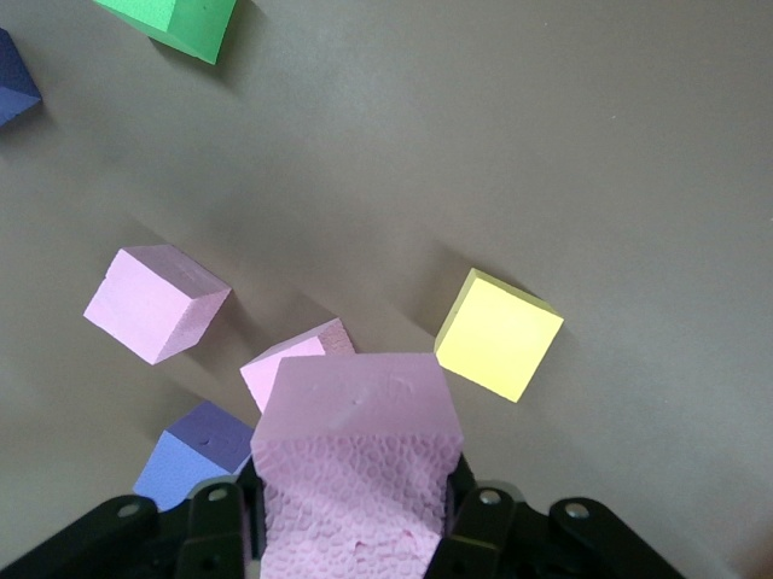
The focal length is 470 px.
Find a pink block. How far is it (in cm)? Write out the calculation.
Location: (157, 300)
Endpoints: (108, 268), (202, 333)
Size in pixels = √((202 - 108)² + (333 - 268)²) = 114 px
Actual size ≈ 8.5 cm
Depth = focal length × actual size / size in pixels = 470 × 8.5 / 114 = 35.0 cm
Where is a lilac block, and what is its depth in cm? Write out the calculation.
Location: (358, 437)
Endpoints: (256, 466), (454, 466)
Size in pixels = 454 - 256 = 198 px
Actual size ≈ 5.4 cm
Depth = focal length × actual size / size in pixels = 470 × 5.4 / 198 = 12.8 cm
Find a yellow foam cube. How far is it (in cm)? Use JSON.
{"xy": [498, 332], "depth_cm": 29.4}
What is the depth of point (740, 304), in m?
0.329
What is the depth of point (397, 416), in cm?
13.2
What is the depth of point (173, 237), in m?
0.379
